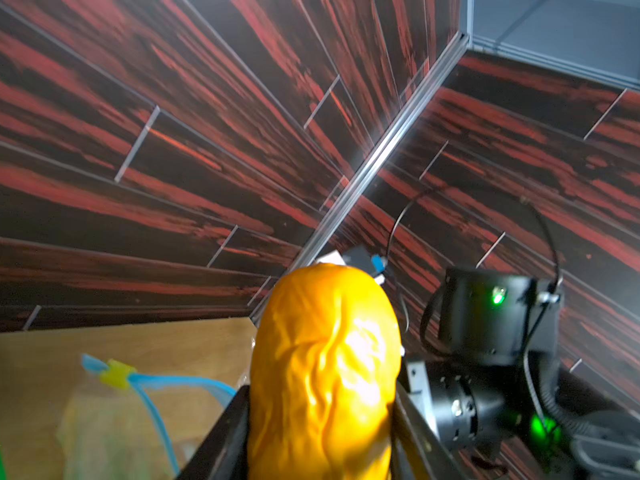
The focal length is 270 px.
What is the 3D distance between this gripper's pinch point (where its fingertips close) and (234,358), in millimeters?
605

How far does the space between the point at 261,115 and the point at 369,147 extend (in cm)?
36.1

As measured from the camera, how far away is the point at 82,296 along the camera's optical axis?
1.356 ft

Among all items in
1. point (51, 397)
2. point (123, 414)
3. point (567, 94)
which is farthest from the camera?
point (567, 94)

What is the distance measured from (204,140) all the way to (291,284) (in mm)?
387

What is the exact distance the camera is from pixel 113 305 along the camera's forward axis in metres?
0.46

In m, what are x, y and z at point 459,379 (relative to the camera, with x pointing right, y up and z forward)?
(0.098, -0.092, 0.191)

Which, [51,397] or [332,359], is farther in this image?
[51,397]

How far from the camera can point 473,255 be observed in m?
0.60

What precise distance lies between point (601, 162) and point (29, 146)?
2.922ft

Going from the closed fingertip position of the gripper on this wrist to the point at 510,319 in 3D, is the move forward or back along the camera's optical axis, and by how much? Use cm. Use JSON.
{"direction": "forward", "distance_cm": 8.3}

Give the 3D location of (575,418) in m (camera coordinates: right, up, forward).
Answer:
(0.163, -0.107, 0.174)

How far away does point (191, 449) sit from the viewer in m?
0.41

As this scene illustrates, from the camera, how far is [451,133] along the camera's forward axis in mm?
678

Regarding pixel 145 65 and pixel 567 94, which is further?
pixel 567 94

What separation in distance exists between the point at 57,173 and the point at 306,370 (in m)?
0.39

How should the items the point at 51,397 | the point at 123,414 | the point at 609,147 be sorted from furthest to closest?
the point at 609,147
the point at 123,414
the point at 51,397

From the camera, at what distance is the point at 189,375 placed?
0.51 metres

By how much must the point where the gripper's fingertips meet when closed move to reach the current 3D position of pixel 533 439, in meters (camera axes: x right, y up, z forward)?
(0.141, -0.070, 0.082)

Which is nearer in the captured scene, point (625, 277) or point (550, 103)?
point (625, 277)

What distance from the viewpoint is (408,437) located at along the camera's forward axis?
2.73 inches

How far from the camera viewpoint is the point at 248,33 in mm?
356

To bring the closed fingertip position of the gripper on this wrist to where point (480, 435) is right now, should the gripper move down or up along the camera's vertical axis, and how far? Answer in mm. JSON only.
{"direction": "down", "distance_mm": 66}

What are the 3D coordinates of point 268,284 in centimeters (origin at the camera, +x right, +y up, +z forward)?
(-15.0, -12.1, 77.6)

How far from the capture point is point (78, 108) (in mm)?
282

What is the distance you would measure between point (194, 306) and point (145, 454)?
0.929ft

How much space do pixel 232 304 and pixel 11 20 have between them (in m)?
0.60
